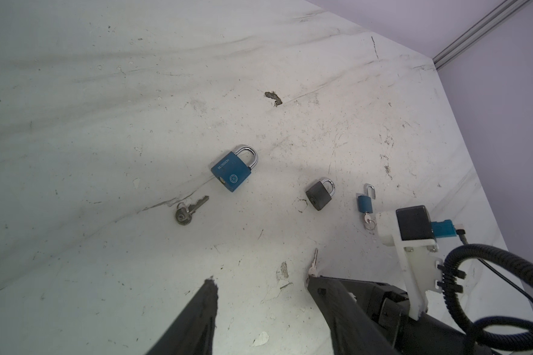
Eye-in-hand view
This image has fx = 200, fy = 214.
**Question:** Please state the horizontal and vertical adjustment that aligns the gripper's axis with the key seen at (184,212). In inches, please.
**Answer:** left: 4, down: 2

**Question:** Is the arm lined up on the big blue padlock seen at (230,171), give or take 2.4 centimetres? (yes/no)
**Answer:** no

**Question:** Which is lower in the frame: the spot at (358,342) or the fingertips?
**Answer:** the spot at (358,342)

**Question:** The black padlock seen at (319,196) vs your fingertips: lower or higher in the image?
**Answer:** higher

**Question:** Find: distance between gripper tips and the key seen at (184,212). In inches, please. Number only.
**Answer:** 7

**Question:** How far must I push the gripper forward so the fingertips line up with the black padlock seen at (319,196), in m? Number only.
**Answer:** 0.19

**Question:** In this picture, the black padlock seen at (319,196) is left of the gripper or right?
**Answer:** right

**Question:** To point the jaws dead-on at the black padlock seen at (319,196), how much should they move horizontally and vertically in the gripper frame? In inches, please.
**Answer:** right: 3, down: 3

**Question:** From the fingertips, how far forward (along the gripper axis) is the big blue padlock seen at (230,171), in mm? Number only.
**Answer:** 169

